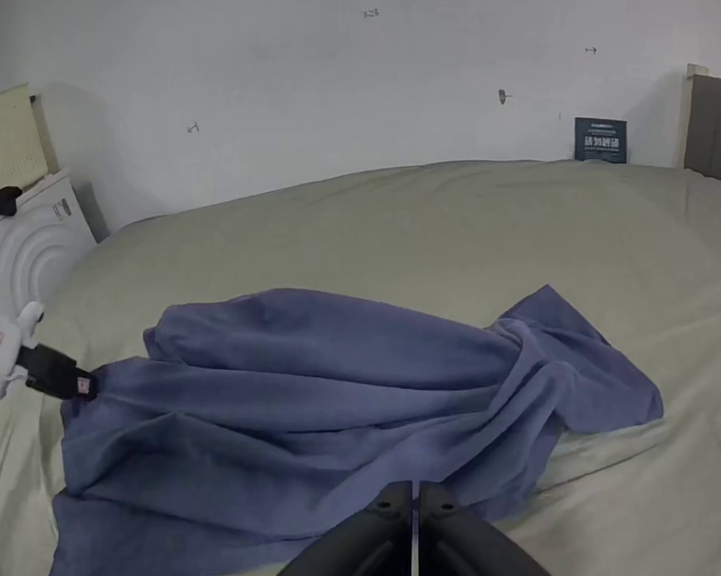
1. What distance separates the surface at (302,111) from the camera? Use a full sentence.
In camera coordinates, the surface at (302,111) has a depth of 0.985 metres.
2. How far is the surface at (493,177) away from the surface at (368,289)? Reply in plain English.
Straight-line distance, the surface at (493,177) to the surface at (368,289): 0.499 metres.
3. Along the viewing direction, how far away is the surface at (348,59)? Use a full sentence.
From where the picture was taken, the surface at (348,59) is about 0.882 metres away.
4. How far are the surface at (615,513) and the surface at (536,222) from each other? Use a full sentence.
distance from the surface at (615,513) to the surface at (536,222) is roughly 0.459 metres
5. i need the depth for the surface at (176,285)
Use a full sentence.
Along the camera's viewing axis, the surface at (176,285) is 0.605 metres out.
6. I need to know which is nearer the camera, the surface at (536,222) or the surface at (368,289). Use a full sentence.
Of the surface at (536,222) and the surface at (368,289), the shallower in depth is the surface at (368,289).
